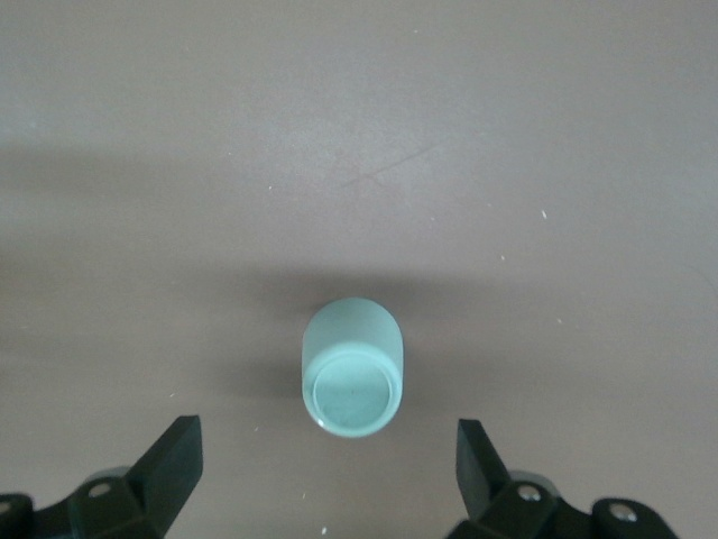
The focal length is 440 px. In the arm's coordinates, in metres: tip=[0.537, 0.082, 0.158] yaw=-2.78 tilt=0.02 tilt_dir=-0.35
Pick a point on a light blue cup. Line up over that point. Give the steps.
Light blue cup: pixel (352, 348)
Where the gripper would land: (343, 366)
Error right in the image ~ 0.006 m
Error up in the image ~ 0.010 m
Image right, in the arm's axes = (cos(yaw), sin(yaw)) = (cos(-2.78), sin(-2.78)) = (-0.935, -0.354)
Image up, in the arm's axes = (-sin(yaw), cos(yaw)) = (0.354, -0.935)
Move = error right * image right + error up * image up = 0.006 * (-0.935, -0.354) + 0.010 * (0.354, -0.935) = (-0.002, -0.011) m
New position = tip + move = (0.537, 0.082) + (-0.002, -0.011) = (0.535, 0.071) m
Distance to move = sqrt((-0.002)**2 + (-0.011)**2) = 0.011 m
Already lined up (within 0.02 m)? 0.011 < 0.02, so yes
